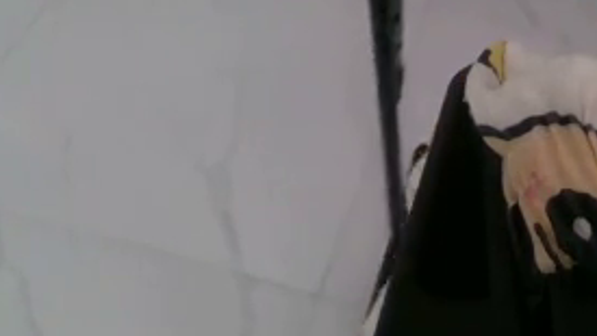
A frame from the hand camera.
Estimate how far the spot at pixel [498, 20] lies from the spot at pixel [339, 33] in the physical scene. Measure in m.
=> 0.35 m
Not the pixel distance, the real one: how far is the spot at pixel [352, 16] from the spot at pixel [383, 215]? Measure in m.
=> 0.48 m
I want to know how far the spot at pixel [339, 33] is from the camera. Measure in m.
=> 1.51 m
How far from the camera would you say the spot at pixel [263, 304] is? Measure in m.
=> 1.25 m
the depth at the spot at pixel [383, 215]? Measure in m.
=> 1.29 m
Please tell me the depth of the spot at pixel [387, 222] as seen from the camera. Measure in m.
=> 1.27 m
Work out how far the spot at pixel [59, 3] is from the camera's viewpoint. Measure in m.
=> 1.62 m
